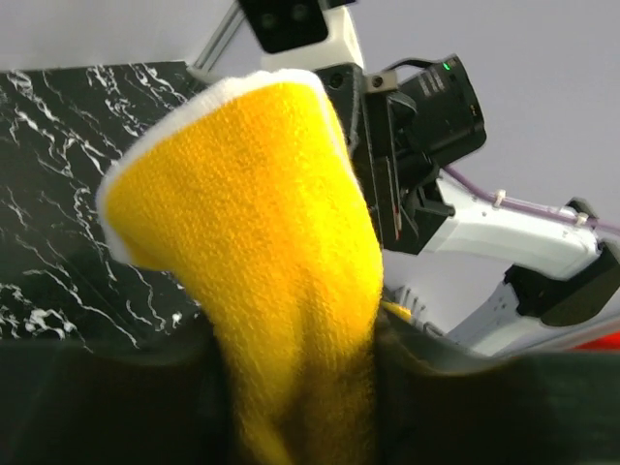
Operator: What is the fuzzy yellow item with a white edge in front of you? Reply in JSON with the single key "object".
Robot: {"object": "cloth"}
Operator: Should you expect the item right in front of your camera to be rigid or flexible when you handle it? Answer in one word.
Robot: Flexible
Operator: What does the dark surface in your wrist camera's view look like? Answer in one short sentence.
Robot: It is a black surface with white, marble-like veins.
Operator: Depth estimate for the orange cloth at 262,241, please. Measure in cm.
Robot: 8.6cm
